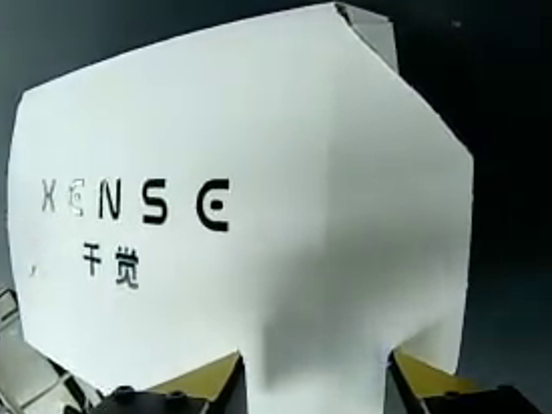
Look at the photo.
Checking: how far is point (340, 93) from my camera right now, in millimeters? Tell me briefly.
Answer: Depth: 113 millimetres.
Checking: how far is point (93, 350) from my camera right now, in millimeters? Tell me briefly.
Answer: Depth: 191 millimetres.
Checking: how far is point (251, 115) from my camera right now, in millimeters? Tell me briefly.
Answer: Depth: 127 millimetres.
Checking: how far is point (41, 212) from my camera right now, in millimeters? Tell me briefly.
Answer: Depth: 203 millimetres.
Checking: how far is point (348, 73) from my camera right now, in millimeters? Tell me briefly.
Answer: Depth: 112 millimetres.
